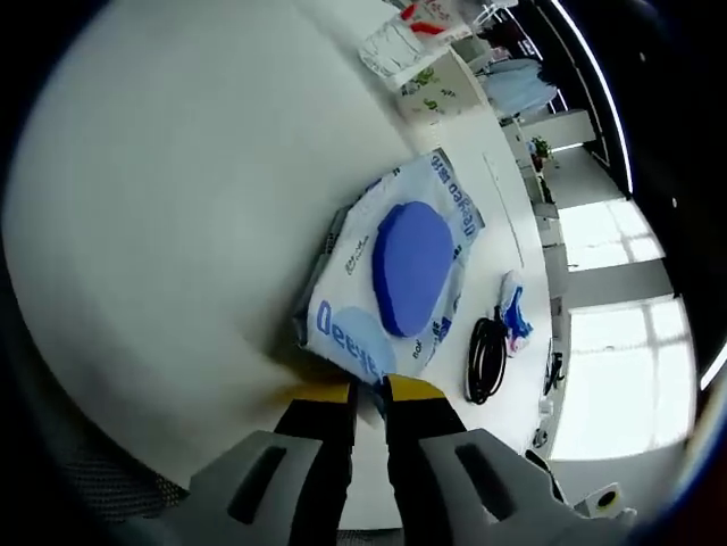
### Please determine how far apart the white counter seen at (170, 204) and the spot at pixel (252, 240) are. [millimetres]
45 millimeters

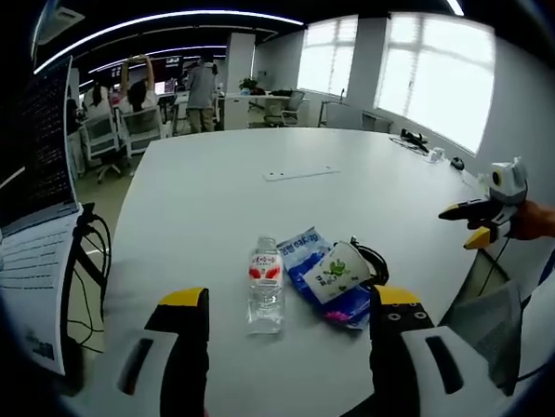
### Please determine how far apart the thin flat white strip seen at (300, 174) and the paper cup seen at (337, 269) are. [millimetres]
439 millimeters

